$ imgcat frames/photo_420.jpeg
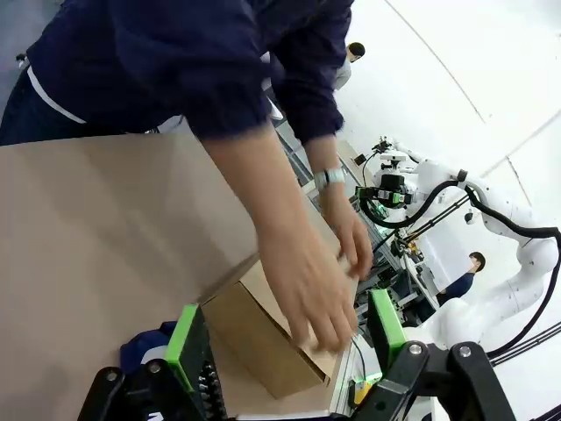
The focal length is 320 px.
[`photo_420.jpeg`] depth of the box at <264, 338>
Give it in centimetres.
39.2 cm

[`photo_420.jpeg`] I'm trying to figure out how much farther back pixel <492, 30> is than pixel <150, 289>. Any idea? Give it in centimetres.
241.9 cm

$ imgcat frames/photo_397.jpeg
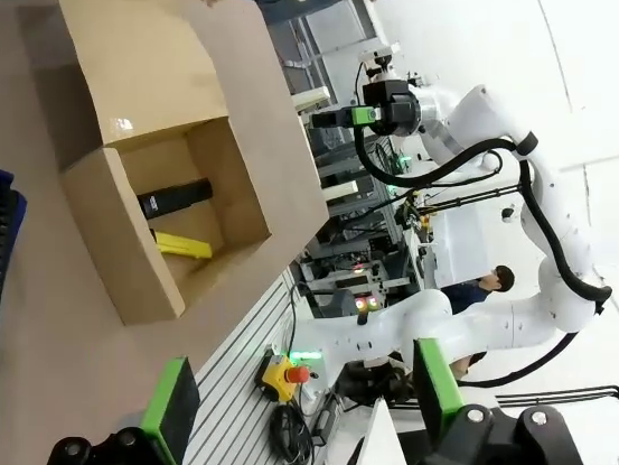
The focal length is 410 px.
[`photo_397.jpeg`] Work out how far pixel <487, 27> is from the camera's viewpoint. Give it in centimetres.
314.5 cm

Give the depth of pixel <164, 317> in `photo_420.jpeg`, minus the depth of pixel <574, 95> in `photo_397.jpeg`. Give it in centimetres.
-272.1 cm

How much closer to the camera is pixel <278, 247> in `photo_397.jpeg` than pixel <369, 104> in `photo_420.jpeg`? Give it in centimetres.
287.5 cm

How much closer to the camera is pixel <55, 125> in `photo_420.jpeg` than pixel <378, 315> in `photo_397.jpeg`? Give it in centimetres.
45.1 cm

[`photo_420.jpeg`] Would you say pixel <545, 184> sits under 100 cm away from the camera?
nope

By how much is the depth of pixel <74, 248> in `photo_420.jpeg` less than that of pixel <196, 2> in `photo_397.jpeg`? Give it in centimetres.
35.3 cm

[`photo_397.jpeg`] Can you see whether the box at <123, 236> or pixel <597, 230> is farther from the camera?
pixel <597, 230>

